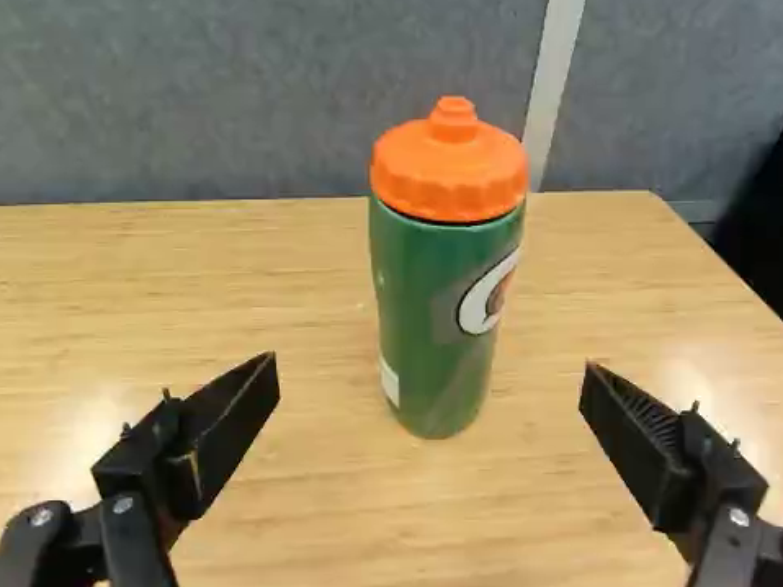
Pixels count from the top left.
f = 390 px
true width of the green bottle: 7.1 cm
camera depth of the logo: 19.2 cm
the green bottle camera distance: 17.8 cm
